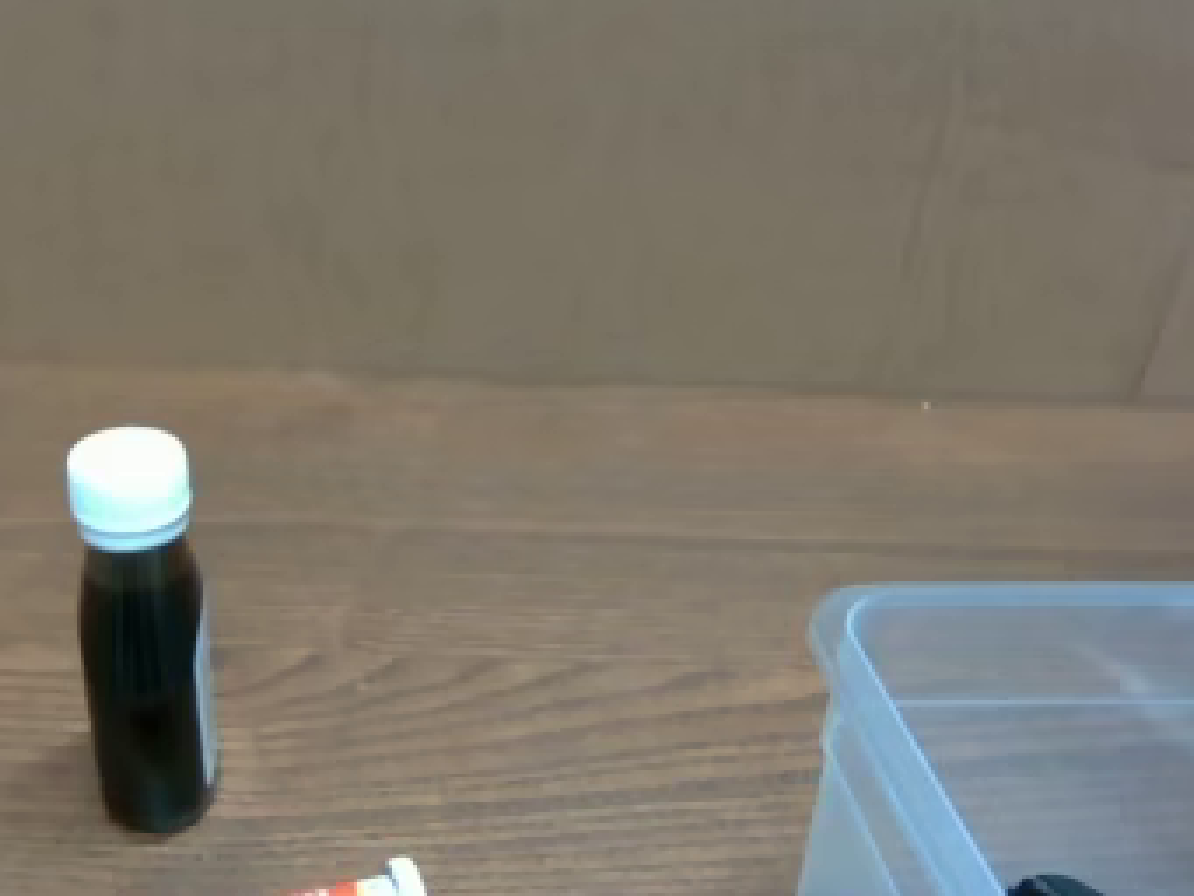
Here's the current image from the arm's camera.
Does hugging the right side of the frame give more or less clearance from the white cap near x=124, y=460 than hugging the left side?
more

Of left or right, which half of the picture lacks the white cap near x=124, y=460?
right

